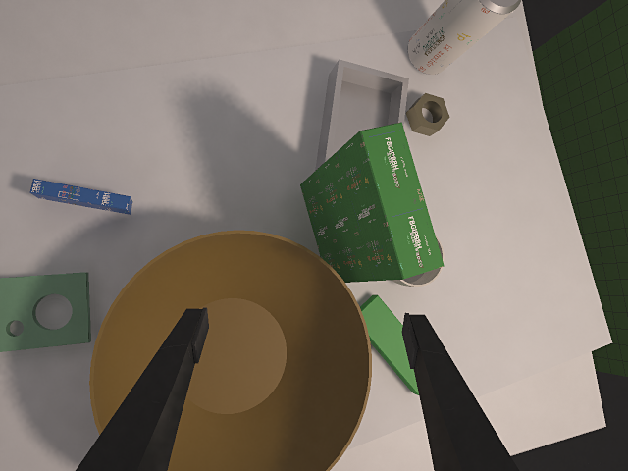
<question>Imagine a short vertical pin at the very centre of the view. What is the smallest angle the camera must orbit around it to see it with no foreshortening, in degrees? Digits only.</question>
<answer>73</answer>
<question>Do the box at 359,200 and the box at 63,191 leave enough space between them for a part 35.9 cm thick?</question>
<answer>No.</answer>
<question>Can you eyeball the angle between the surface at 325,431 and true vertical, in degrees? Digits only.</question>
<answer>27</answer>
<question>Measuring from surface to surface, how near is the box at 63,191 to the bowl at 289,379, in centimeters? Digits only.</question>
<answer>7.1</answer>
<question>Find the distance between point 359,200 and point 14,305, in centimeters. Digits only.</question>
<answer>30.5</answer>
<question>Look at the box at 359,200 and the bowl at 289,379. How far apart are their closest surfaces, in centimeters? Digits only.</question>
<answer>1.0</answer>
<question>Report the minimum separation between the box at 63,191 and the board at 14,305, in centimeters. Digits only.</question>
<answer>5.9</answer>
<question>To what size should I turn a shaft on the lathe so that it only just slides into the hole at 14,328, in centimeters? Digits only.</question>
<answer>1.3</answer>
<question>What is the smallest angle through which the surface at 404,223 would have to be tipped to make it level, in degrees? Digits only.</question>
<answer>0</answer>
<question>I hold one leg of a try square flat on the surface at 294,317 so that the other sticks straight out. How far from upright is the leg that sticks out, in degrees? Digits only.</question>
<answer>46</answer>
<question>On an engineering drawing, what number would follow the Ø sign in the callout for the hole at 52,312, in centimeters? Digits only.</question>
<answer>3.1</answer>
